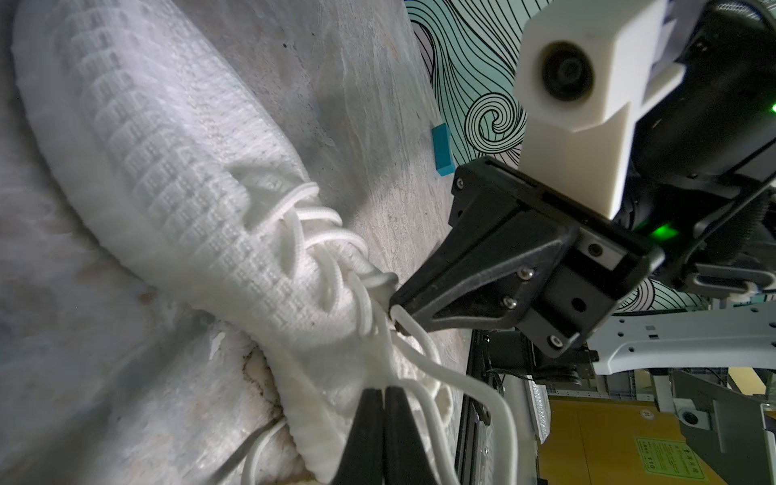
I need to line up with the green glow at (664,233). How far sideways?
7.6 inches to the right

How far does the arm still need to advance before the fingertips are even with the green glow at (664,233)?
4.3 inches

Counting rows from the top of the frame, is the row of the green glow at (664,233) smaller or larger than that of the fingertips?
smaller

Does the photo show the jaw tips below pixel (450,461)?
no

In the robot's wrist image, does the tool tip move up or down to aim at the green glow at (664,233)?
up

